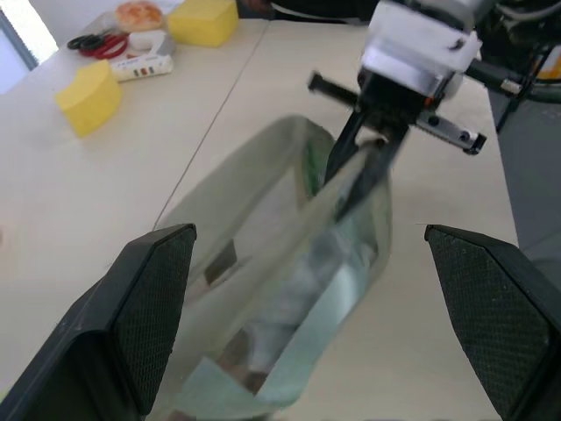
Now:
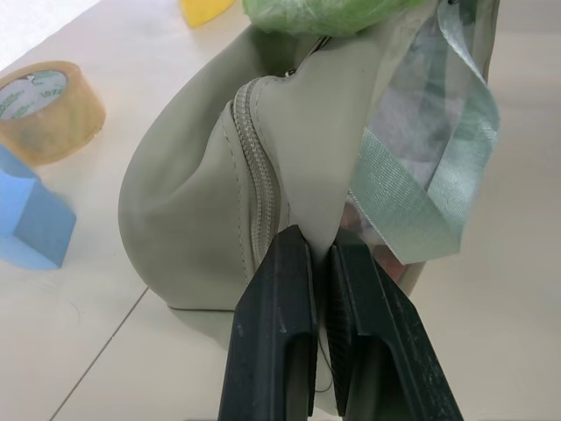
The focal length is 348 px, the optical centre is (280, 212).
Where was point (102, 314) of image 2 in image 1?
out of view
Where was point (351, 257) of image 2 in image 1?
on the gripper
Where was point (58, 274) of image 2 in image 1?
out of view
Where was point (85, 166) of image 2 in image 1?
out of view
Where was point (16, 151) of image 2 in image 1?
out of view
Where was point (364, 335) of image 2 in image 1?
on the gripper
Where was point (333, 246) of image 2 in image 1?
on the gripper
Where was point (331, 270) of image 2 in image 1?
on the gripper
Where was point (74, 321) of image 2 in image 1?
out of view
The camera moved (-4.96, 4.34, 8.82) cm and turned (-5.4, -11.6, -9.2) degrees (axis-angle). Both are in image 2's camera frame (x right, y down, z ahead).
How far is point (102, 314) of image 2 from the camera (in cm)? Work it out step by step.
In image 1: out of view, so can't triangulate
Depth ≈ 23.5 cm
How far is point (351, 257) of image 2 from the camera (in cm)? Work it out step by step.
In image 1: it moves with the camera, so can't triangulate
Depth ≈ 7.5 cm
